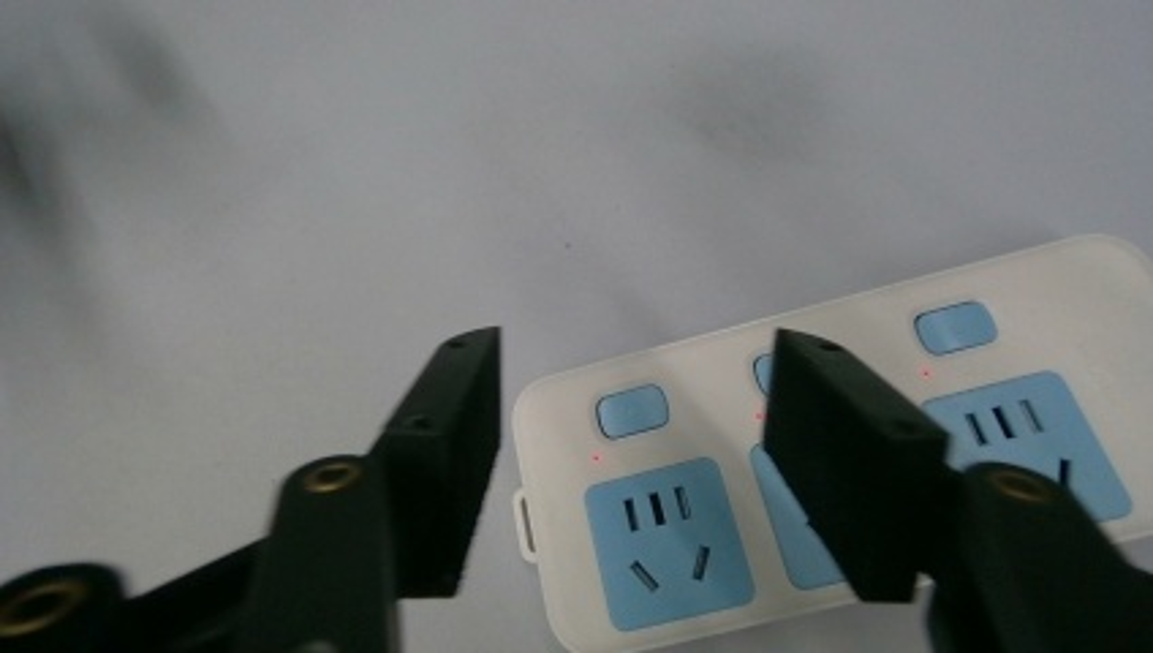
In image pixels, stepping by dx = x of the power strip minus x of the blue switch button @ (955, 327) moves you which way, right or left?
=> left
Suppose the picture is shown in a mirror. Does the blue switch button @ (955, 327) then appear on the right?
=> no
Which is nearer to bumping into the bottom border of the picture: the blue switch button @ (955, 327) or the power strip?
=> the power strip
